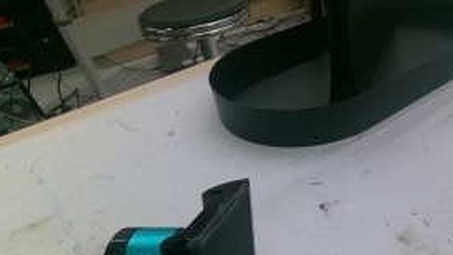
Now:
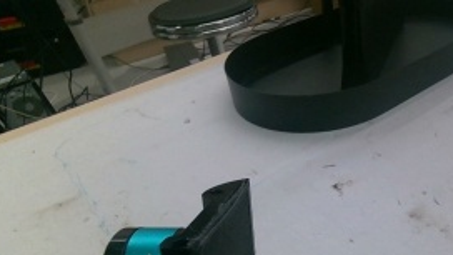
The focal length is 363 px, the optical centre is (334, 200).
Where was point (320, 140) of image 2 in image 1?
[307, 156]
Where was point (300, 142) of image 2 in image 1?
[287, 157]
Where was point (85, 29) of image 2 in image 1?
[74, 29]
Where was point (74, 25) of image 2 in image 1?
[62, 26]
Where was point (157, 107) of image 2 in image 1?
[140, 118]
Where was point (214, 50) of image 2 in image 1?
[205, 52]
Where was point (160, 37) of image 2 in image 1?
[151, 39]
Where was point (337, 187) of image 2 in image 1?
[323, 207]
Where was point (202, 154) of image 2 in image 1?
[184, 170]
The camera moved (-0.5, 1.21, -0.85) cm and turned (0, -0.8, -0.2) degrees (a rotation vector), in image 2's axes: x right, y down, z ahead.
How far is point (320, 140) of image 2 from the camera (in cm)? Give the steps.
Same point in image 1: (307, 156)
Lens distortion: small
Corrected for the turn = (307, 156) rotated by (0, 0.8, 0.2) degrees = (312, 156)
Parallax in y = 156 − 140 = 16 px
Pixels from centre = 156 − 200 = -44 px
Depth = (focal length × move down − pixels from centre × move ahead) ÷ parallax = (363 × 1.21 − (-44) × (-0.85)) ÷ 16 = (439.23 − 37.4) ÷ 16 = 401.83 ÷ 16 = 25.1 cm
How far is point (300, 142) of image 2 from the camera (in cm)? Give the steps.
Same point in image 1: (287, 157)
Lens distortion: small
Corrected for the turn = (287, 157) rotated by (0, 0.8, 0.2) degrees = (292, 157)
Parallax in y = 157 − 142 = 15 px
Pixels from centre = 157 − 200 = -43 px
Depth = (focal length × move down − pixels from centre × move ahead) ÷ parallax = (363 × 1.21 − (-43) × (-0.85)) ÷ 15 = (439.23 − 36.55) ÷ 15 = 402.68 ÷ 15 = 26.8 cm
